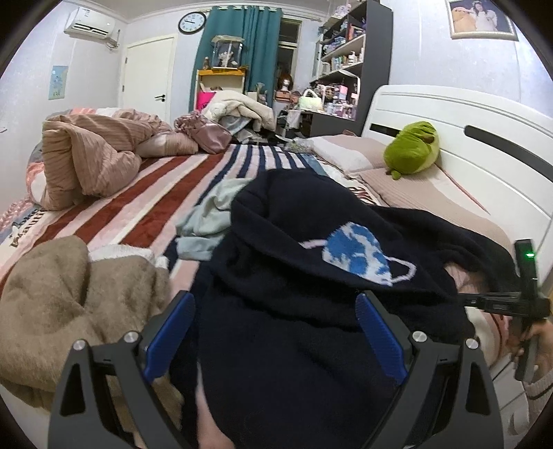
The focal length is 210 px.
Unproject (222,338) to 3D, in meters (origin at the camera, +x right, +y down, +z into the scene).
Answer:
(-0.057, 0.114, 0.203)

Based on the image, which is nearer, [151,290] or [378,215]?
[151,290]

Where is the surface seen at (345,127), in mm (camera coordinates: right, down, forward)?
(530, -798, 1400)

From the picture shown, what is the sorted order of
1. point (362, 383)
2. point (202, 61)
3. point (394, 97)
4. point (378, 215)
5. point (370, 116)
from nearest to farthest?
point (362, 383), point (378, 215), point (394, 97), point (370, 116), point (202, 61)

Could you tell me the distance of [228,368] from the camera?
0.18 metres

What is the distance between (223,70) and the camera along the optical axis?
204.7 cm

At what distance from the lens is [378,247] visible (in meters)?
0.36

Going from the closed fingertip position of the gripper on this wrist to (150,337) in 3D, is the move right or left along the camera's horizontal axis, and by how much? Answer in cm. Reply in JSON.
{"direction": "left", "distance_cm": 5.1}

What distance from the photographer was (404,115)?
0.95 m

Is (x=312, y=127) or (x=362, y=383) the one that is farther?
(x=312, y=127)

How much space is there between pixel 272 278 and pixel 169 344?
0.20 metres

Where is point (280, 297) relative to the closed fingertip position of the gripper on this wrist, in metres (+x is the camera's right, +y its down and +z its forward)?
(0.007, 0.046, 0.126)

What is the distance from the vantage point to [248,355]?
0.20 meters

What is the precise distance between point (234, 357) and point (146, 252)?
196 millimetres

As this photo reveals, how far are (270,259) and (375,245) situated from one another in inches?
8.06

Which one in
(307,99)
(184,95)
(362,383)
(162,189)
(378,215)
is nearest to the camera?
(362,383)

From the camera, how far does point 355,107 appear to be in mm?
1353

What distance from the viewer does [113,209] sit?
1.375ft

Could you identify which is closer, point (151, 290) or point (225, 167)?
point (151, 290)

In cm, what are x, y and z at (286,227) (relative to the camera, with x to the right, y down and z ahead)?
(1.7, -0.9, 32.1)

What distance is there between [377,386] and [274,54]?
3.21m

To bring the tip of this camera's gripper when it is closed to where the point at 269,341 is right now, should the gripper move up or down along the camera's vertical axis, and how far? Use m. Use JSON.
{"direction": "down", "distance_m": 0.085}

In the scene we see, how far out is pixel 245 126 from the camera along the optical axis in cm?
172.2

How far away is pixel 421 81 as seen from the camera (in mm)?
846

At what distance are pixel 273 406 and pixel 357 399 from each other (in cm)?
8.7

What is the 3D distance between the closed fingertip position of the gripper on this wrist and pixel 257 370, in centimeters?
11.7

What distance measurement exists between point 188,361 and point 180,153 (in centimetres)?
94.8
